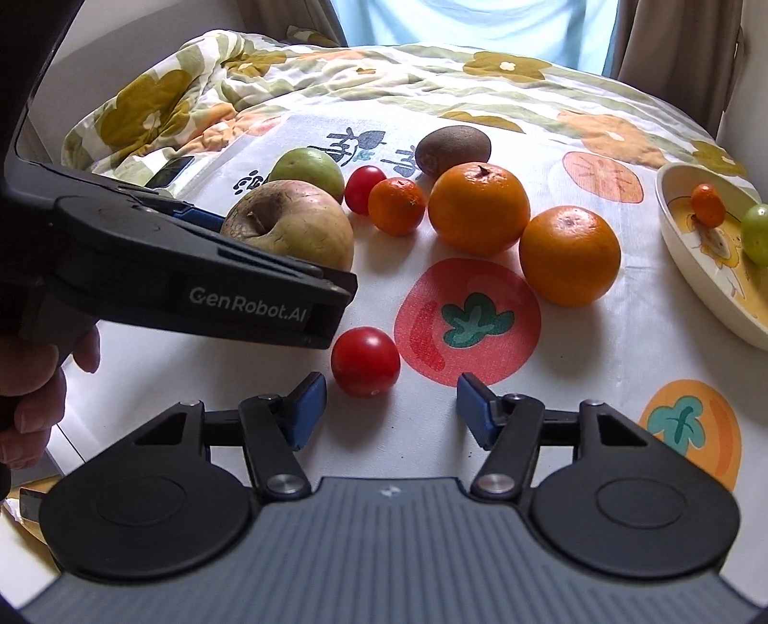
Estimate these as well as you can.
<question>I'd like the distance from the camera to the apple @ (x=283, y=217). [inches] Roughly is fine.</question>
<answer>6</answer>
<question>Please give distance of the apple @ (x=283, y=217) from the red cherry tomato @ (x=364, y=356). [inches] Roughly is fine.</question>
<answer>3</answer>
